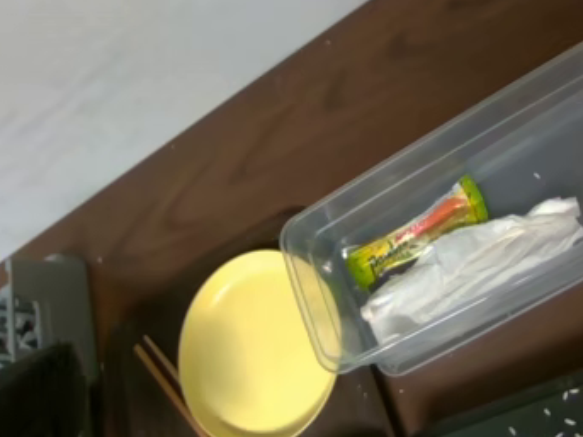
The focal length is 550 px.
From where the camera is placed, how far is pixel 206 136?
0.69 metres

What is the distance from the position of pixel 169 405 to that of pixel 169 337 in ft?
0.23

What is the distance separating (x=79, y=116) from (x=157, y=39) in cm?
13.6

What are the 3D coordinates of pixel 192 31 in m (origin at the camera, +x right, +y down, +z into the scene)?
(-0.103, -0.198, 0.588)

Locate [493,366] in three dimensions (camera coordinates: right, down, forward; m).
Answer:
(0.164, 0.119, 0.436)

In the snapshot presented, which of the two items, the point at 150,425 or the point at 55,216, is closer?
the point at 150,425

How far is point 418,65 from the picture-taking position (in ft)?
1.81

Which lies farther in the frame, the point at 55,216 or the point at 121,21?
the point at 55,216

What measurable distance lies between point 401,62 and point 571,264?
27.2cm

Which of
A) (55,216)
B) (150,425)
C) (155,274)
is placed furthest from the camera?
(55,216)

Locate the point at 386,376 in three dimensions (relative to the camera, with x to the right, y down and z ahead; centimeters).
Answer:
(8.4, 13.8, 48.3)

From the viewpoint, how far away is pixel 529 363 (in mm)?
422

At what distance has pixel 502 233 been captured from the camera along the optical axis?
434mm

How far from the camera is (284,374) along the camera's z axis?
0.54m

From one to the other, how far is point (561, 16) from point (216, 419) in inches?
20.02

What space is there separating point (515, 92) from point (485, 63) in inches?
4.20

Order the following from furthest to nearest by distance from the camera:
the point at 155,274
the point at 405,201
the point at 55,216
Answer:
the point at 55,216 > the point at 155,274 > the point at 405,201

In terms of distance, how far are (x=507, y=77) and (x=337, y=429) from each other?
14.07 inches

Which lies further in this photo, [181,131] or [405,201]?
[181,131]

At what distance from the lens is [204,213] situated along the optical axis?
25.68 inches

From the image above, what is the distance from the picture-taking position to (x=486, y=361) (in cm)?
43.9

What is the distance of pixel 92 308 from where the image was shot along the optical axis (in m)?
0.71

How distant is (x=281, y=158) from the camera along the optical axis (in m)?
0.61
